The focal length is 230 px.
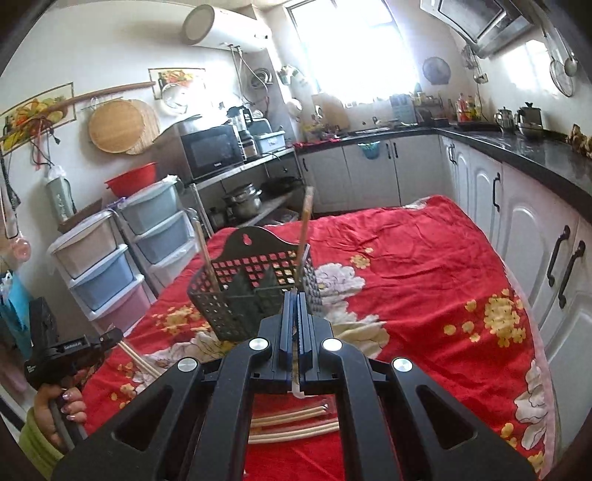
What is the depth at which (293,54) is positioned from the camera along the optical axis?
6.169ft

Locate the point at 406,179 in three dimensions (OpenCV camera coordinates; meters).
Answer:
(0.920, -0.526, 1.635)

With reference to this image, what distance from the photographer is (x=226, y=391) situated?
0.177ft

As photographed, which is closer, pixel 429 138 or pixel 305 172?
pixel 429 138

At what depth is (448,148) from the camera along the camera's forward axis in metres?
1.15

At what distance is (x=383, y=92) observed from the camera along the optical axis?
5.924ft

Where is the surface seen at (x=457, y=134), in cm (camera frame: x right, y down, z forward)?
(78.1, -52.4, 78.1)

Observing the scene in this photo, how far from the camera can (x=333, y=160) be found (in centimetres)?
183.3

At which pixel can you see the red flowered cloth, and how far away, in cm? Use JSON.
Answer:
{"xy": [426, 277], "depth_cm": 32.0}

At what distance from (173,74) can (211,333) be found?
5.971ft

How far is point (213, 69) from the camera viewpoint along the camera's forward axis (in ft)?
4.88

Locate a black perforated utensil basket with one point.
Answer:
[255,288]

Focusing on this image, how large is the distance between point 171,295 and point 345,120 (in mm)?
2242

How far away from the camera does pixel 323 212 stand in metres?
2.15

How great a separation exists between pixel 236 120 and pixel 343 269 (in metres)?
1.41

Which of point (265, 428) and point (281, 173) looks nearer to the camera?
point (265, 428)

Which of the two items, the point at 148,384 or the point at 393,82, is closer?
the point at 148,384

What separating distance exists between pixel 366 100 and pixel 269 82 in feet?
3.28

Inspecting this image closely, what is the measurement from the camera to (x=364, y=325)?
28.7cm
